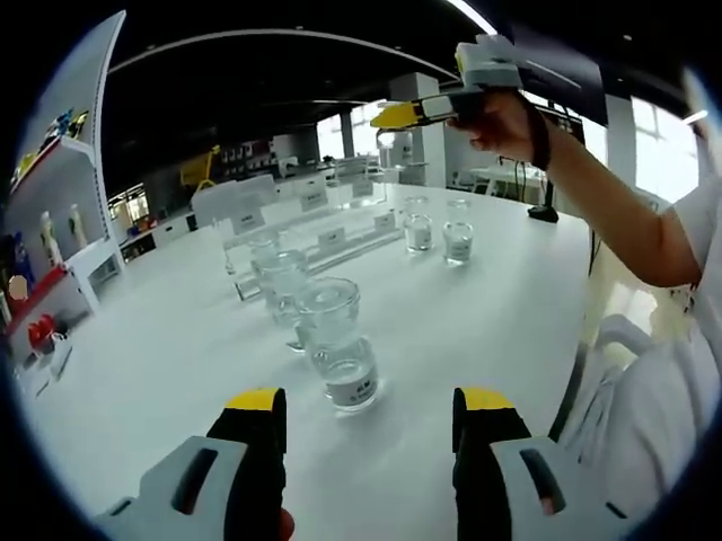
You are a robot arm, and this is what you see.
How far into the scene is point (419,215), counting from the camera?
36.0 cm
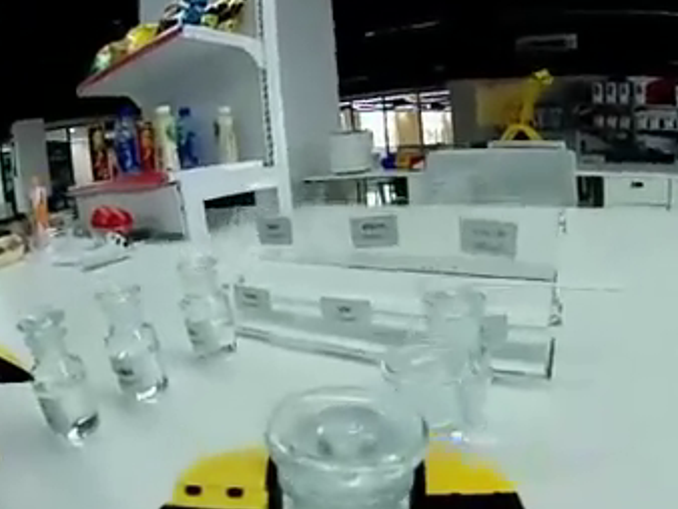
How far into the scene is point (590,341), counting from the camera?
32.9 cm
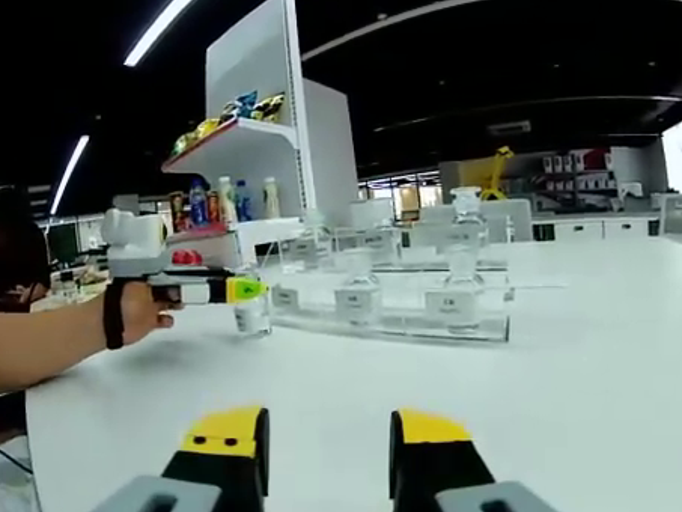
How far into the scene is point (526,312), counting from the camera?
34.1 cm
